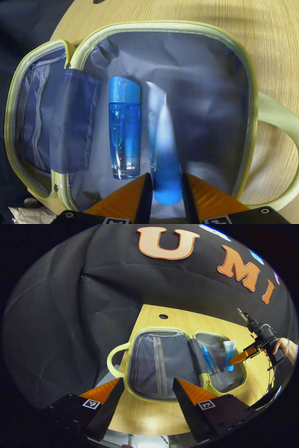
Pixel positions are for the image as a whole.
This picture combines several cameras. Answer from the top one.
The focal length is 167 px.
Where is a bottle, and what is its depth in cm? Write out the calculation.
Position in the image: (124, 125)
Opposite edges: (109, 128), (141, 128)
Size in the image = 141 − 109 = 32 px
Actual size ≈ 4.0 cm
Distance from the camera = focal length × actual size ÷ size in the image = 167 × 4.0 ÷ 32 = 20.9 cm
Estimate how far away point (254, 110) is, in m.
0.121
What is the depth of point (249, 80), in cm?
12.6
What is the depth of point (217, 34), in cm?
13.9
